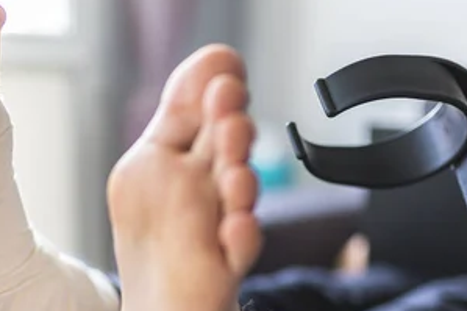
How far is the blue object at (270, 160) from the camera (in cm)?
226.6
